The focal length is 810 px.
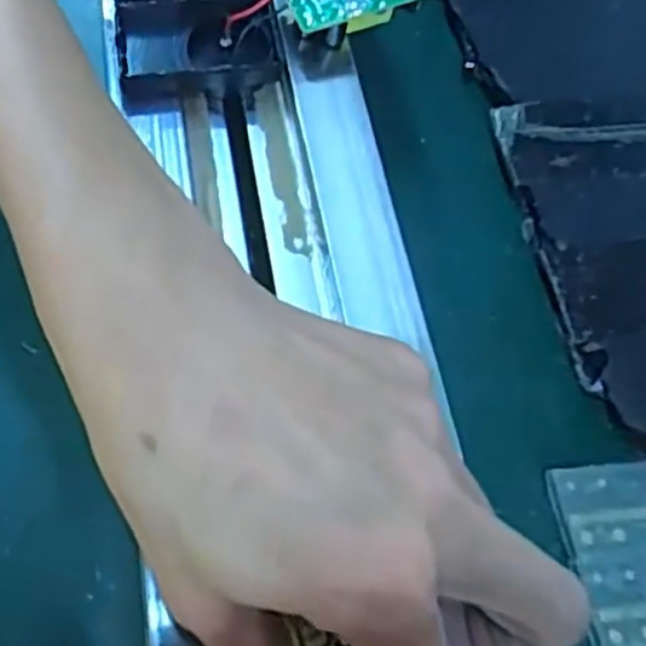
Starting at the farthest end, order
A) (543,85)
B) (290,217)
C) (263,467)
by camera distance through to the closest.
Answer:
1. (543,85)
2. (290,217)
3. (263,467)

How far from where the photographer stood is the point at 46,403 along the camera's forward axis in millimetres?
343

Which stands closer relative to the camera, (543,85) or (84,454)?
(84,454)

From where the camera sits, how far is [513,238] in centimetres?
40.8

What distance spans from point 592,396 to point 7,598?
25.4 cm

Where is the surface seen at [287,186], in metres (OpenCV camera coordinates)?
(-0.016, -0.058, 0.337)

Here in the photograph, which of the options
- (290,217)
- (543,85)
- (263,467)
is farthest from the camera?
(543,85)

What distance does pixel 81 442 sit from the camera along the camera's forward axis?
13.37 inches

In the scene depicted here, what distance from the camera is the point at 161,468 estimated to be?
20.0 cm

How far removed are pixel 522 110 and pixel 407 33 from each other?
7.1cm

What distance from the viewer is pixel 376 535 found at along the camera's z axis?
7.61 inches

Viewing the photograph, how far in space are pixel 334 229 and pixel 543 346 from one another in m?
0.118

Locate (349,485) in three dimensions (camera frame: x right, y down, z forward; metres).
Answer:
(0.005, 0.036, 0.199)

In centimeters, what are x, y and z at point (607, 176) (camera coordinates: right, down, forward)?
(13.8, -7.5, 41.4)

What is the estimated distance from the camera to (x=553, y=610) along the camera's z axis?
0.744 ft

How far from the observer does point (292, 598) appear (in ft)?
0.656

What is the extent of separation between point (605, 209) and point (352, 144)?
141mm

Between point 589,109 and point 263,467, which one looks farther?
point 589,109

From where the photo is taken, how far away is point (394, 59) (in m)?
0.415

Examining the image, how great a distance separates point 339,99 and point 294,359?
0.168 metres

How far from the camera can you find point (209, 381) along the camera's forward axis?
20.1 centimetres

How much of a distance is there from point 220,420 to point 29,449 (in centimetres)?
17.2
